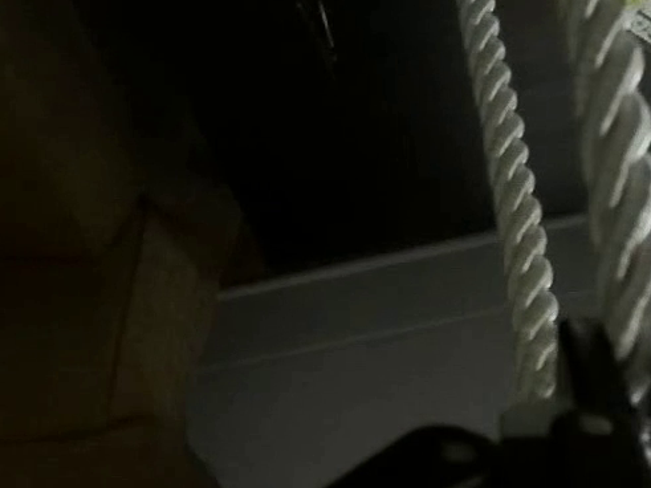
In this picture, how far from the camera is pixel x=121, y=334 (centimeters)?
~109.5 cm
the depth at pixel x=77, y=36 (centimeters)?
~100.5 cm
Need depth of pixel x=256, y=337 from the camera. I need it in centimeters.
~169.4 cm
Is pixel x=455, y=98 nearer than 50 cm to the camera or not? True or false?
false
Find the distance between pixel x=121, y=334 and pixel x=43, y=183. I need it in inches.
~7.1 in
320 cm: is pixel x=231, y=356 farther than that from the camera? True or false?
false
